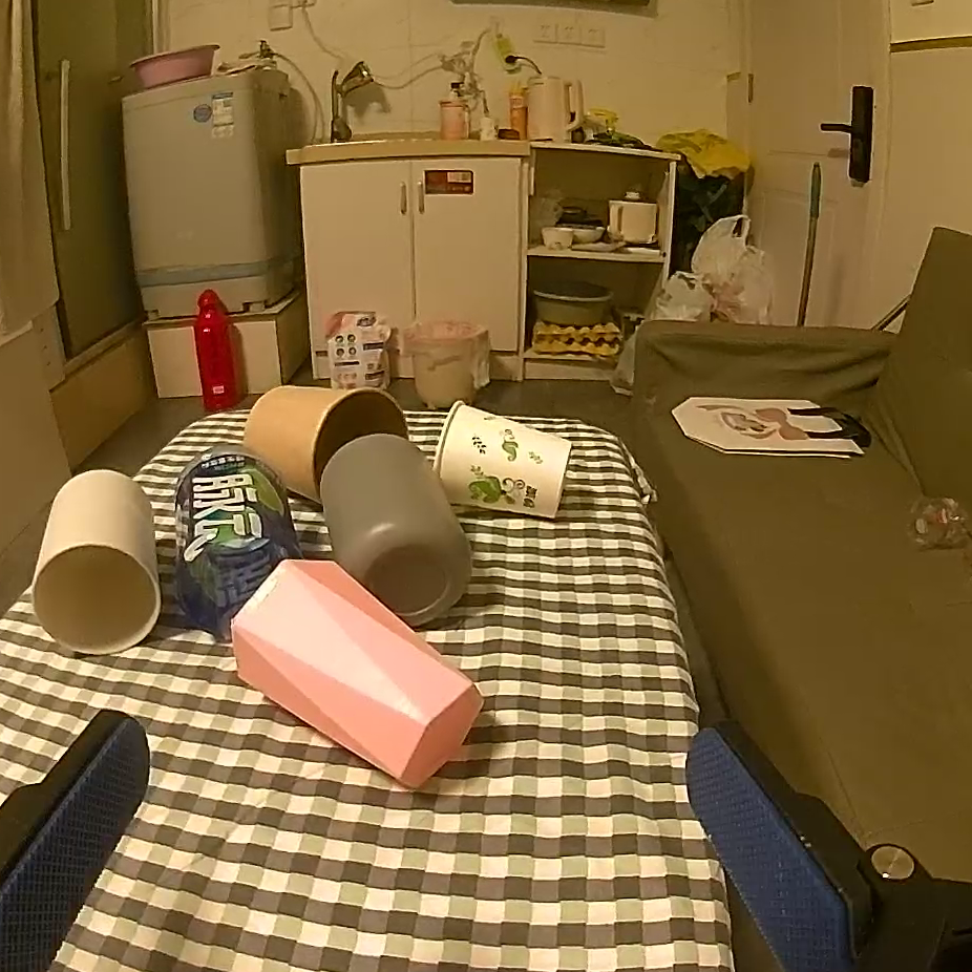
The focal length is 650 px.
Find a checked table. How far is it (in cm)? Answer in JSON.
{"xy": [378, 920], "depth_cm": 20.2}
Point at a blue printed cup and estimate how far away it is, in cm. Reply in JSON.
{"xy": [231, 536], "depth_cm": 30.1}
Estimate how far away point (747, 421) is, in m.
1.042
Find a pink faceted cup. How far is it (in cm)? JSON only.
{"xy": [352, 668], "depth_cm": 24.5}
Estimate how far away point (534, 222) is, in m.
1.958
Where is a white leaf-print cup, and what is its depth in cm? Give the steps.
Pixel: (505, 473)
Edge pixels: (437, 448), (565, 479)
Apparent size = sqrt((565 - 437)**2 + (479 - 448)**2) = 132 px
Real size ~ 8.3 cm
Depth = focal length * real size / apparent size = 650 * 8.3 / 132 = 40.9 cm
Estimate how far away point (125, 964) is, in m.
0.177
